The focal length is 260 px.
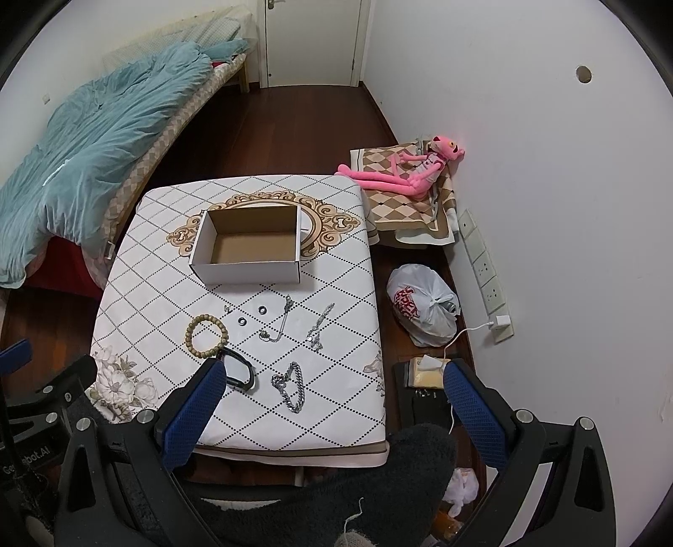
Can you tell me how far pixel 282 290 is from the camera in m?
0.44

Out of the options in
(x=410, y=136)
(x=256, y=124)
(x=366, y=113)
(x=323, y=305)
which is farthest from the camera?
(x=366, y=113)

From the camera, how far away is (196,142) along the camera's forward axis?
4.474 ft

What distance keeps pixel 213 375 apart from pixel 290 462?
0.34 metres

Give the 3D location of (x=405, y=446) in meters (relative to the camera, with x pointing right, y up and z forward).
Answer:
(0.115, -0.262, 0.355)

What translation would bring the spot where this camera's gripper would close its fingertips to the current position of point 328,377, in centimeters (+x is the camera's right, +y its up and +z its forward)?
(-1.1, -10.2, 25.0)

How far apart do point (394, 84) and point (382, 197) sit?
100.5 cm

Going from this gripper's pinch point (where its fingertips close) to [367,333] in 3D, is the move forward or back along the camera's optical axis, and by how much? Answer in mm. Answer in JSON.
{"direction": "forward", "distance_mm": 287}

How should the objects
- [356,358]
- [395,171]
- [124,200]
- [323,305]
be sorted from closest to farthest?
[356,358] < [323,305] < [124,200] < [395,171]

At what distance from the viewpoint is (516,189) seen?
1.714 feet

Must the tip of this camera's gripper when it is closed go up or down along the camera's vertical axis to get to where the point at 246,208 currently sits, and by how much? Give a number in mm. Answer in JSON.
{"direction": "up", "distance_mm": 176}

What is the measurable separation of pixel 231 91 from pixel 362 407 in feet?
8.85

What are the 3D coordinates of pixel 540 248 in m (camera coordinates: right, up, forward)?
(0.491, 0.091, 0.471)

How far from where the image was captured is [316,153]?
1.34 meters

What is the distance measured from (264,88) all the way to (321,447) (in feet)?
8.80

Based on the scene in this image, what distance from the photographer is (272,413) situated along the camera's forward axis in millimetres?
346

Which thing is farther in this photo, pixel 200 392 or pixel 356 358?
pixel 356 358

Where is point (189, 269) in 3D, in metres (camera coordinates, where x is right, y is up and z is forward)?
(-0.281, 0.032, 0.446)

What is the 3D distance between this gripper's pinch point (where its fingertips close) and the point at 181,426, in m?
0.08

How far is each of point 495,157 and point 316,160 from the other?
3.210 ft

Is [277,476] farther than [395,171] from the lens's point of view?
No

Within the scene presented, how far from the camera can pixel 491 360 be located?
670 mm

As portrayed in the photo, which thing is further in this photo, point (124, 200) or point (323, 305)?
point (124, 200)

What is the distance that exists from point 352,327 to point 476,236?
57.9cm

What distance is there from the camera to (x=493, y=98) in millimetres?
500

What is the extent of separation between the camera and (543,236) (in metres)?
0.46

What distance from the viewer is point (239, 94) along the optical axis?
1.79 metres
